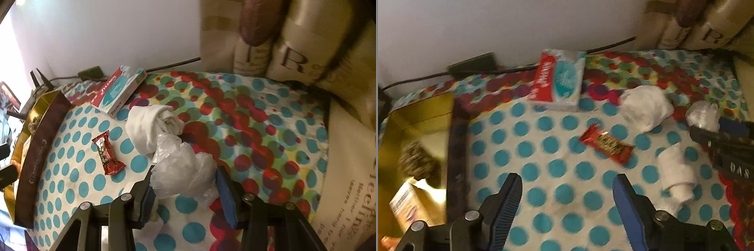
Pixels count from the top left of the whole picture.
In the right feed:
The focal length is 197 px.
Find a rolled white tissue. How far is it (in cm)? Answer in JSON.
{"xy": [677, 172], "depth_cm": 18.7}
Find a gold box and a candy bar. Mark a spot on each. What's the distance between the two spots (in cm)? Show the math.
Gold box: pixel (419, 121), depth ≈ 27.6 cm
Candy bar: pixel (607, 145), depth ≈ 23.0 cm
Difference in the image plane ≈ 30.9 cm
Depth difference = 27.6 − 23.0 = 4.6 cm
Straight-line distance = √(difference in the image plane² + depth difference²) = √(30.9² + 4.6²) = 31.2 cm
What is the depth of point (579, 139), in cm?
24.1
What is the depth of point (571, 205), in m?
0.212
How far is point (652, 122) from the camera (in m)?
0.226
